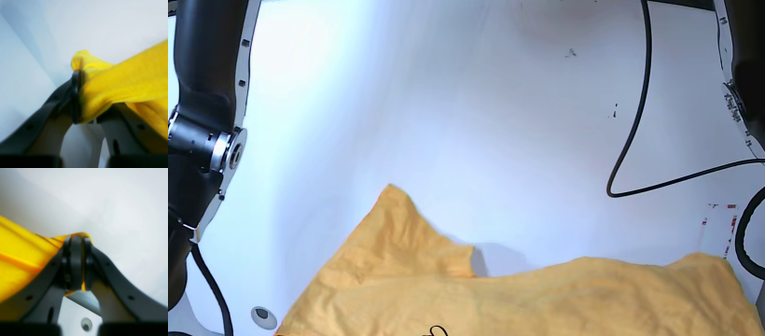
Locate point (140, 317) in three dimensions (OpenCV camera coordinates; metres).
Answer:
(0.022, 0.025, 0.049)

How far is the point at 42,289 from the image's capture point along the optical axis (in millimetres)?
65

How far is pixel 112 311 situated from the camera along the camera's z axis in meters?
0.068

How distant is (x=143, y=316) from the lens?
49 millimetres

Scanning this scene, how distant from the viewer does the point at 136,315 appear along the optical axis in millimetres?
50

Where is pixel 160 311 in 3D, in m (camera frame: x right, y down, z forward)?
(0.031, 0.024, 0.053)

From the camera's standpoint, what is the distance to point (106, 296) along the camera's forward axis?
7.4cm

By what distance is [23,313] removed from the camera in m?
0.050

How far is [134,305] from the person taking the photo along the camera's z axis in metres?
0.055

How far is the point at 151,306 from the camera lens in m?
0.055

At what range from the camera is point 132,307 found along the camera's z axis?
5.4cm
